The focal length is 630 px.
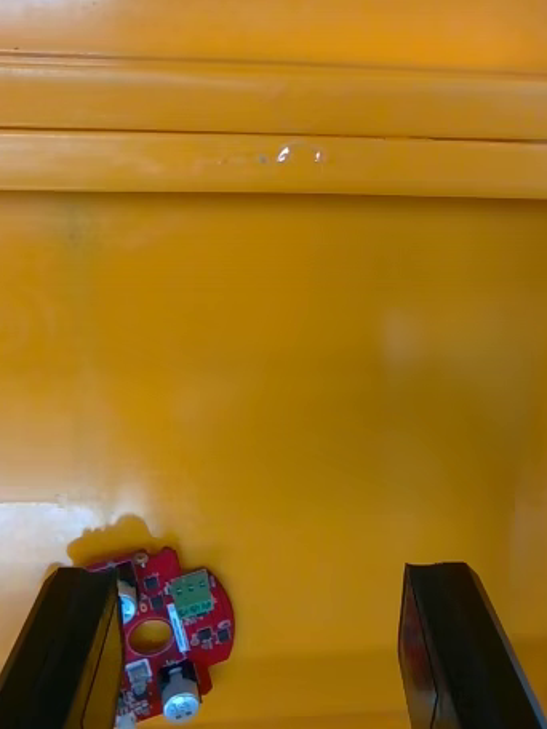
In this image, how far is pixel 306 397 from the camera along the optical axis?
0.848 feet

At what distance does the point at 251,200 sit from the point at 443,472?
145 mm

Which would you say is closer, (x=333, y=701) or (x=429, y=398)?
(x=429, y=398)

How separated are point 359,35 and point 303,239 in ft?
0.24

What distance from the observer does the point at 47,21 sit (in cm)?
19.4

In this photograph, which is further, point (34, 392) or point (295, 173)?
point (34, 392)

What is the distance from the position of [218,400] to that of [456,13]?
0.550 ft

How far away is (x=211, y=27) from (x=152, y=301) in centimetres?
9.9

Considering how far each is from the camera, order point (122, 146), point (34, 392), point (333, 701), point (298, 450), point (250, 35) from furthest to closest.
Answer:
point (333, 701) > point (298, 450) > point (34, 392) > point (250, 35) > point (122, 146)

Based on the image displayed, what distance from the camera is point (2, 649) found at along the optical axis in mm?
296

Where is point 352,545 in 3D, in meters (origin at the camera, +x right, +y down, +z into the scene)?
(0.035, 0.080, 0.291)

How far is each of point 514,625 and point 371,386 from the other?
0.504 ft

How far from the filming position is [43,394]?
24.7cm

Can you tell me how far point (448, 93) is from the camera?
0.509ft

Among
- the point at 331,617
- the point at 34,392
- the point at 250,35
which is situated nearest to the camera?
the point at 250,35

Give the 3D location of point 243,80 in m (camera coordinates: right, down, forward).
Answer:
(-0.007, -0.071, 0.150)

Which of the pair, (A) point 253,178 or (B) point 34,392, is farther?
(B) point 34,392

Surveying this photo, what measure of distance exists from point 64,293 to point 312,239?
0.09 metres

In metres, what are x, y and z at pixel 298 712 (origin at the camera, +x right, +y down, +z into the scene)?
(0.012, 0.169, 0.328)

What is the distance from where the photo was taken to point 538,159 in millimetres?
164

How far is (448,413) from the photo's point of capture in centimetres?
26.8

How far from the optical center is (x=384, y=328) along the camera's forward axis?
0.25m

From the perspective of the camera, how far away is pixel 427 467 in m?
0.28
